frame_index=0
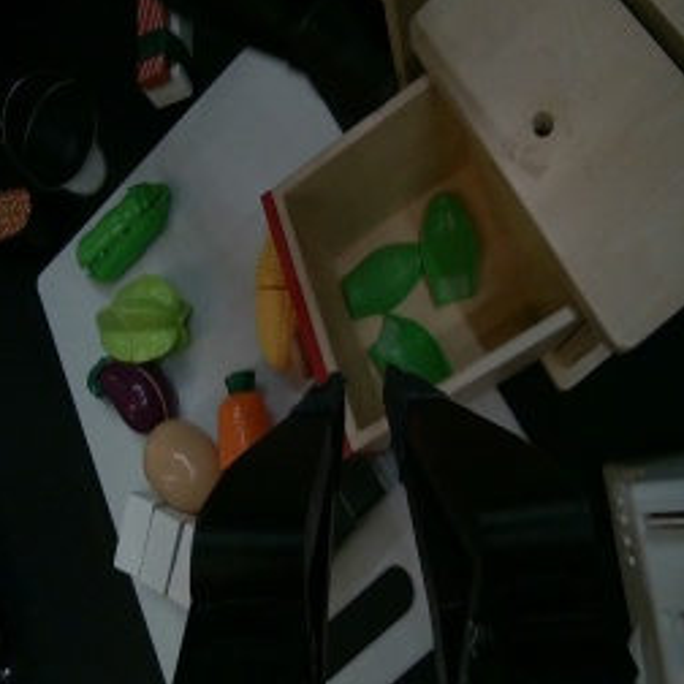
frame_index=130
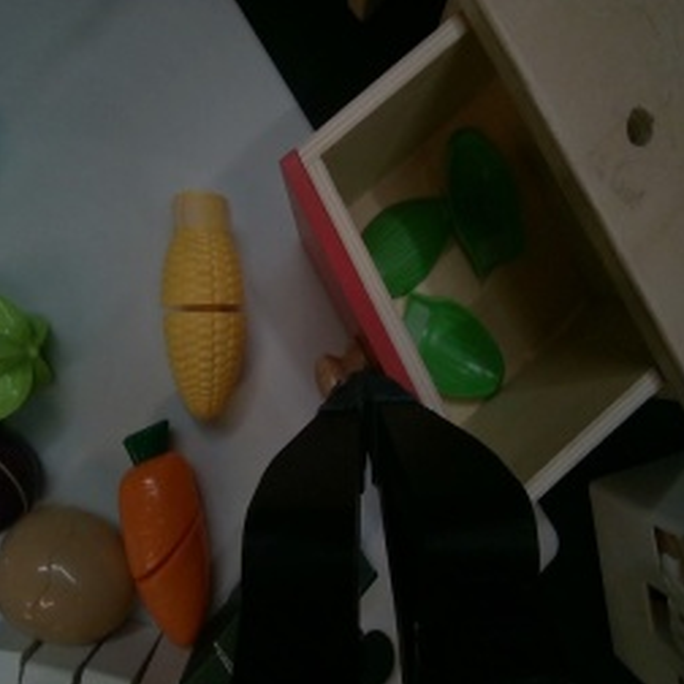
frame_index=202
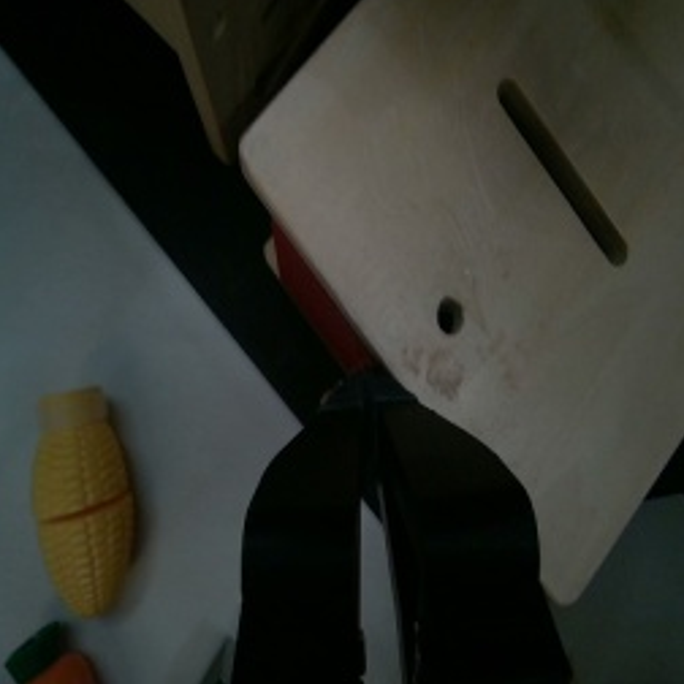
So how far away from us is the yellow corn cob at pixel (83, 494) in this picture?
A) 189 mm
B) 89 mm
A)
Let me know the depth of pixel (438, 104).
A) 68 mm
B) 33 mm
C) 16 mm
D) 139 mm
D)
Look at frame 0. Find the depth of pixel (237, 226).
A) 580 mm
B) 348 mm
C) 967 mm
B)
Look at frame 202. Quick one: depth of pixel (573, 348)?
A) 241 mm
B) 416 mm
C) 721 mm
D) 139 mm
D)
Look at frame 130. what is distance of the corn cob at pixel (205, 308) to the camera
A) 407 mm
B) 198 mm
B)
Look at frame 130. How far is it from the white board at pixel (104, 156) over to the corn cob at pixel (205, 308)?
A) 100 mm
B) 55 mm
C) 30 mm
A)
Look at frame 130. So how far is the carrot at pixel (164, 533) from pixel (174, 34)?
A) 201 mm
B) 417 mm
A)
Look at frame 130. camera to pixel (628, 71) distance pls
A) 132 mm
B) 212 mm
A)
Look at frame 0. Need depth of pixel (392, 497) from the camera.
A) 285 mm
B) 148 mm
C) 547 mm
A)
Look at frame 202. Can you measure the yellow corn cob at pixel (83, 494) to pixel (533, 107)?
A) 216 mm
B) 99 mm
A)
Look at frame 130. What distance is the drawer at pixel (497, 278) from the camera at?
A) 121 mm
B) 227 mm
B)
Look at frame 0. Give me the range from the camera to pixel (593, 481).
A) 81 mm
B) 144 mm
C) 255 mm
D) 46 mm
C)
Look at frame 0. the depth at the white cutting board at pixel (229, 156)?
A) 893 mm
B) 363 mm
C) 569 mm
B)
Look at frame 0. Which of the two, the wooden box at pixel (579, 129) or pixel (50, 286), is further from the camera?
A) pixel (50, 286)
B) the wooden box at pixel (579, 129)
A)
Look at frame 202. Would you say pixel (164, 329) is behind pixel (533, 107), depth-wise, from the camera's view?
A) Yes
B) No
A)
